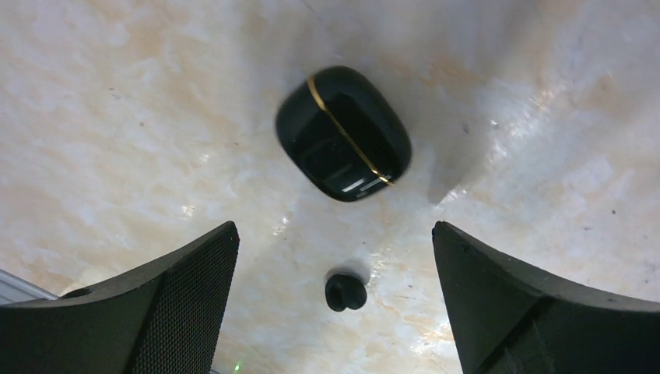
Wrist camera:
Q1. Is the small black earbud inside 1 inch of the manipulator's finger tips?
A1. no

